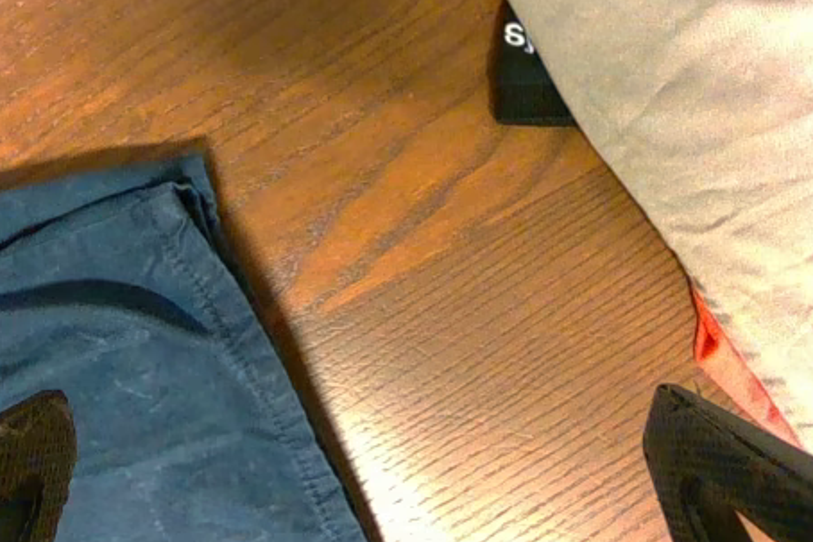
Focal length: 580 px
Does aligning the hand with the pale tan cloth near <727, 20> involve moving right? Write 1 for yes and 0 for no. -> 1
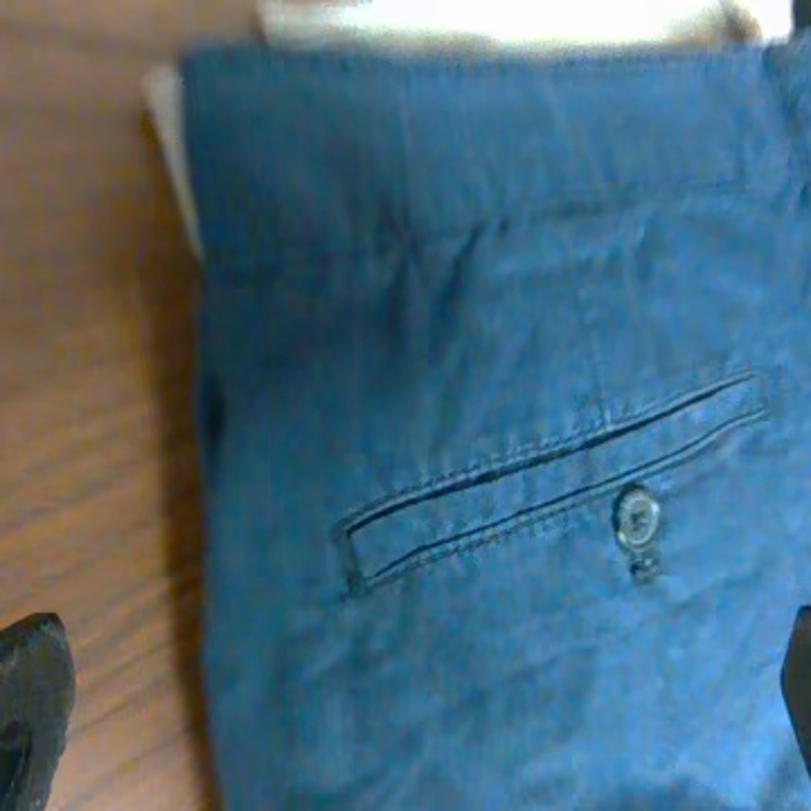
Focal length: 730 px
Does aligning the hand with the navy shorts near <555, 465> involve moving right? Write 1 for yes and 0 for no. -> 1
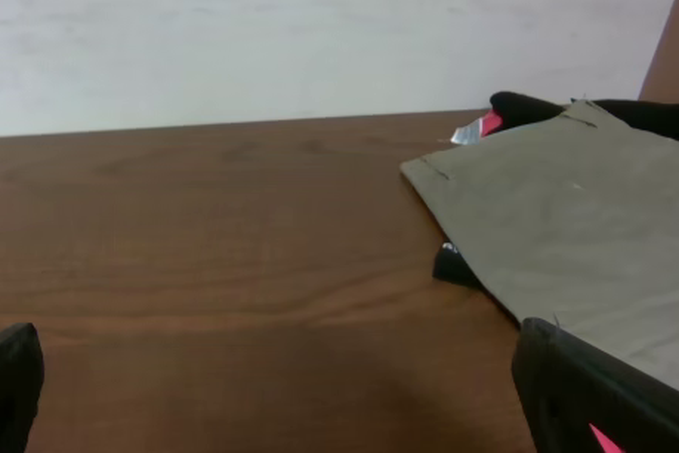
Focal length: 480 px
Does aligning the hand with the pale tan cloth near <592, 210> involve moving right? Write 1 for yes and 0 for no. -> 1
